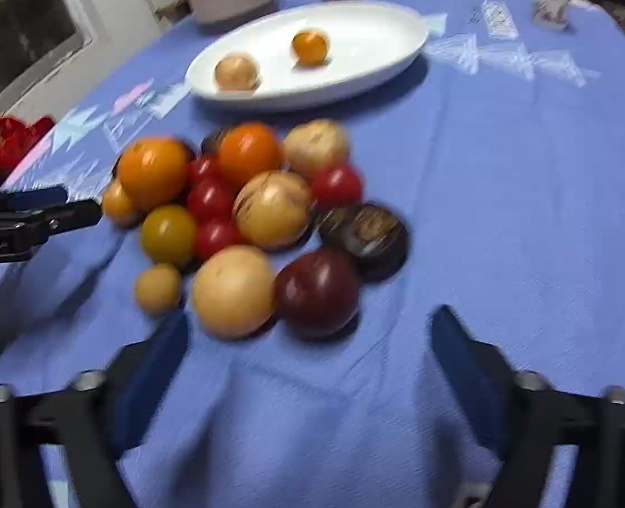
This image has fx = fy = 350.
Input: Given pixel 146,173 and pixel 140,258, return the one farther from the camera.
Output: pixel 140,258
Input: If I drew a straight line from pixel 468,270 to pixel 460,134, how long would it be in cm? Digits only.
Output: 11.5
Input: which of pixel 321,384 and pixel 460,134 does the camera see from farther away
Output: pixel 460,134
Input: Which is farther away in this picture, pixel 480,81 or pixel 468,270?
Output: pixel 480,81
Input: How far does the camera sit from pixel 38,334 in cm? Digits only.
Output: 19.2
